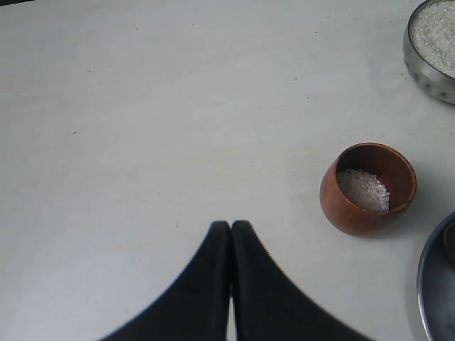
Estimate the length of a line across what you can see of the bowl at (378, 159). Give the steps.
Real span ≈ 8.7 cm
Edges: (334, 225), (398, 152)
Span in pixels = sqrt((398 - 334)^2 + (225 - 152)^2) = 97 px
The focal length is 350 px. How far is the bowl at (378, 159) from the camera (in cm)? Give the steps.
Depth = focal length * real span / span in pixels = 350 * 8.7 / 97 = 31.4 cm
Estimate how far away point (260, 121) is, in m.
0.43
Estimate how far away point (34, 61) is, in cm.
50.6
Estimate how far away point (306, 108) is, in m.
0.43
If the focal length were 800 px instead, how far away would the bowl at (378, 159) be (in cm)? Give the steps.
Depth = focal length * real span / span in pixels = 800 * 8.7 / 97 = 71.8 cm
